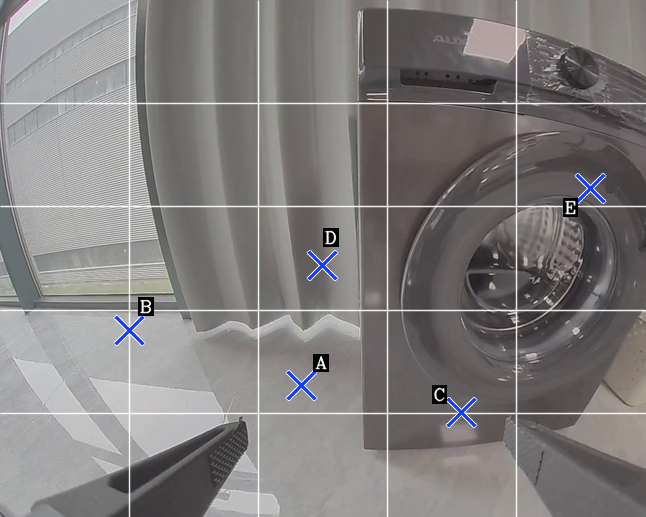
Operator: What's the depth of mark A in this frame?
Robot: Around 81.3 cm.
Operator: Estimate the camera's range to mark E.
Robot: Around 29.2 cm.
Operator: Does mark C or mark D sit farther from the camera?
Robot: Mark D.
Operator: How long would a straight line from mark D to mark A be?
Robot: Around 42.0 cm.
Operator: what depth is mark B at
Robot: Around 117.2 cm.
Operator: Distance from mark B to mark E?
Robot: Around 164.2 cm.
